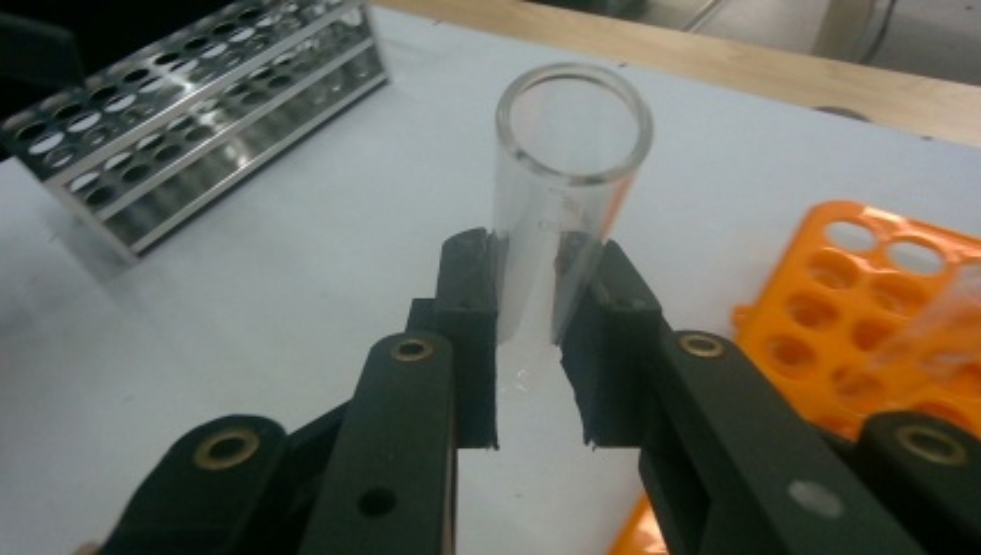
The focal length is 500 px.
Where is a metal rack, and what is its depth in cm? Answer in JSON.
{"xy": [142, 142], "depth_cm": 31.6}
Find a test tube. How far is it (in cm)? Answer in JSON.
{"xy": [574, 114], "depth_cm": 7.2}
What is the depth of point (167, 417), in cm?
25.3
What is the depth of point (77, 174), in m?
0.285
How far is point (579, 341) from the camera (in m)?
0.088
